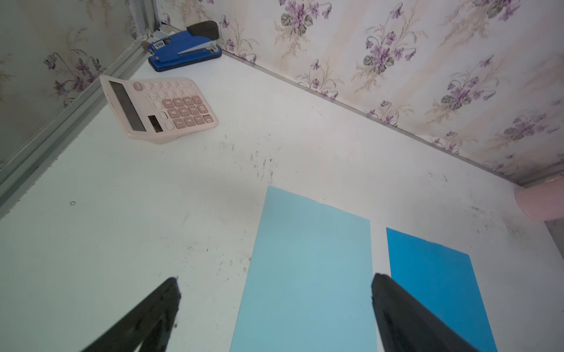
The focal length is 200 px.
the calculator seen at [161, 109] left/right of gripper: Left.
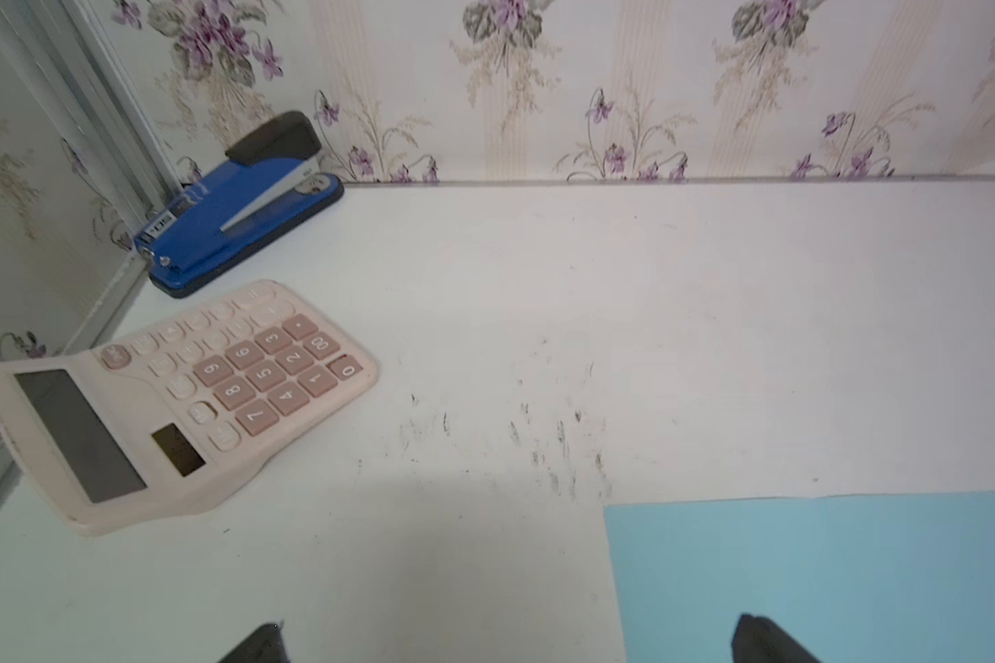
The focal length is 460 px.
the calculator seen at [140, 426] left/right of gripper: Left.
